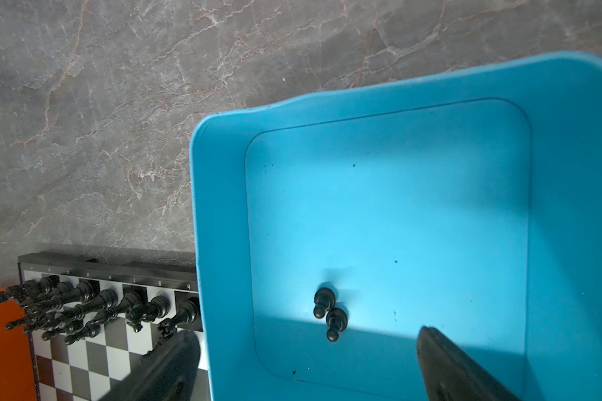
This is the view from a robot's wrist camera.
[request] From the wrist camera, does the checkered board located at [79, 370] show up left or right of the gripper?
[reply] left
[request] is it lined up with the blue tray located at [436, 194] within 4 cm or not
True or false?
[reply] false
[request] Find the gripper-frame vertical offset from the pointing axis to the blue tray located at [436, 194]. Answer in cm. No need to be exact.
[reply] up 3 cm
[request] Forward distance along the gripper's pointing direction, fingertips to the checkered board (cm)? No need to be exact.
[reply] 9 cm
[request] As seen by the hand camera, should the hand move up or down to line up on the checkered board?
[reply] down
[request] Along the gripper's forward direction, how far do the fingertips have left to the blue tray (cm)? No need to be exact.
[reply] 7 cm
